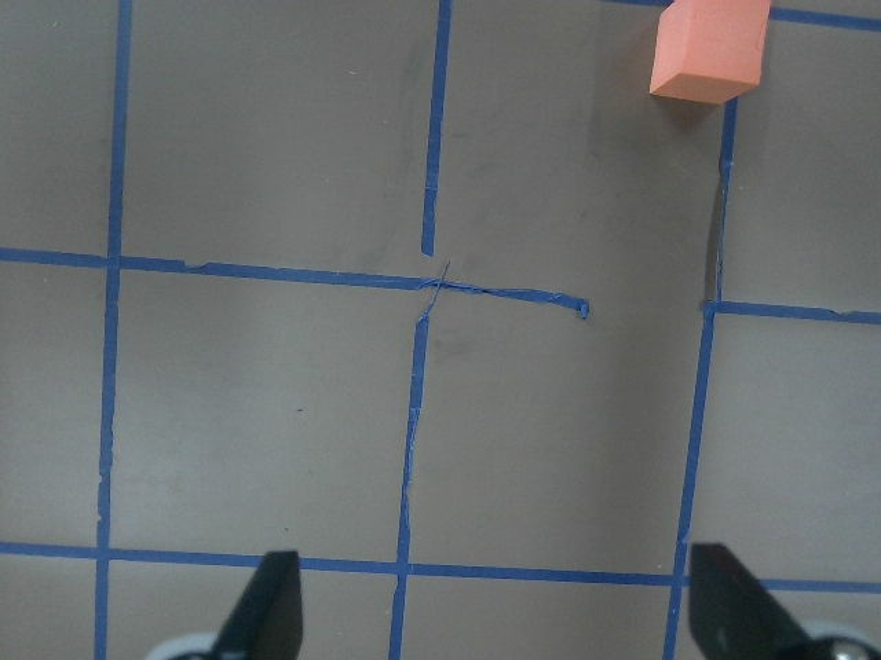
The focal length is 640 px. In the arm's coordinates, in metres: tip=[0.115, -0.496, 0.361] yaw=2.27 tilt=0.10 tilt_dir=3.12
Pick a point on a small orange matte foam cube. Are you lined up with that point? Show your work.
Small orange matte foam cube: at (710, 40)
Where the gripper would land: (432, 391)
Offset right in the picture: about 0.200 m
Offset up in the picture: about 0.254 m
Picture right, in the arm's axes = (cos(yaw), sin(yaw)) = (cos(2.27), sin(2.27)) = (-0.644, 0.765)
Picture up, in the arm's axes = (-sin(yaw), cos(yaw)) = (-0.765, -0.644)
Move = offset right * picture right + offset up * picture up = 0.200 * (-0.644, 0.765) + 0.254 * (-0.765, -0.644) = (-0.323, -0.011) m
New position = tip + move = (0.115, -0.496) + (-0.323, -0.011) = (-0.208, -0.507) m
Length of the move = sqrt((-0.323)^2 + (-0.011)^2) = 0.323 m
Lined up (within 0.02 m)? 0.323 >= 0.02, so no
